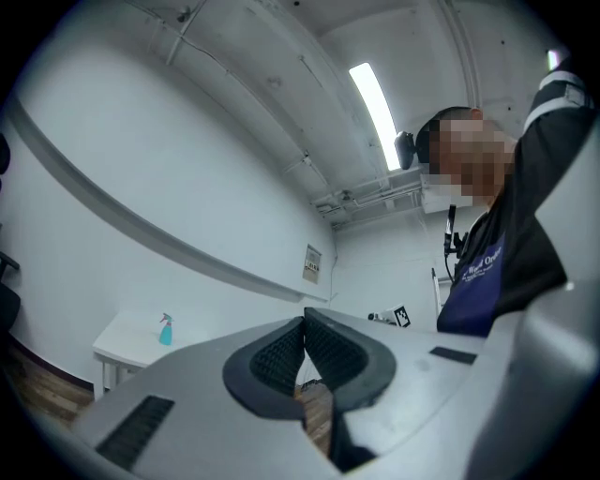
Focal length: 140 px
Give the depth of the spot at (257, 265) relative to the camera.
Options: 0.7 m | 5.2 m | 2.7 m | 1.4 m
1.4 m
Report the point-to-point distance between the spot at (343, 264) and the spot at (342, 169).
Options: 3.2 m | 1.7 m
1.7 m
The spot at (240, 244) vs the spot at (311, 368): is the first one nearer the camera?
Options: No | Yes
Yes
Depth estimate for the spot at (343, 264), please.
Options: 2.6 m | 0.5 m | 0.8 m | 1.5 m
2.6 m
